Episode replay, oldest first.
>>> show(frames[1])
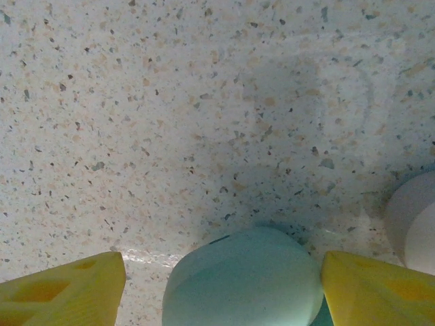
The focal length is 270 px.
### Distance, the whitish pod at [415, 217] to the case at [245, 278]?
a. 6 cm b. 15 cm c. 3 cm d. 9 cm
a.

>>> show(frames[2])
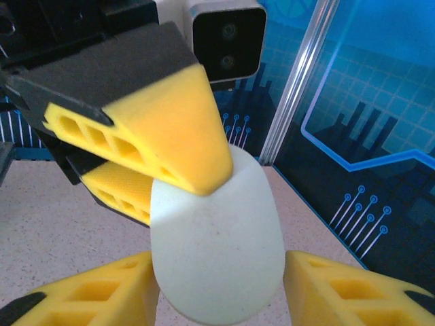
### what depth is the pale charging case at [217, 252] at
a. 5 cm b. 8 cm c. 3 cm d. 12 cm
b.

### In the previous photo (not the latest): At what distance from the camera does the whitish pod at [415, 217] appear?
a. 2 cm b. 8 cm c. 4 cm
b.

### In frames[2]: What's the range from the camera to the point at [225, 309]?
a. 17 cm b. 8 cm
b.

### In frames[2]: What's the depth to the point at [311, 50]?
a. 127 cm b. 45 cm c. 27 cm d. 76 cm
d.

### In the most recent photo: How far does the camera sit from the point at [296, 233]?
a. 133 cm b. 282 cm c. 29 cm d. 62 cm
d.

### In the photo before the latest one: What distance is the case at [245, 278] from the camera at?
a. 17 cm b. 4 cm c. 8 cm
c.

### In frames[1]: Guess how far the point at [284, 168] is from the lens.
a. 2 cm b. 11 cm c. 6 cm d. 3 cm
b.

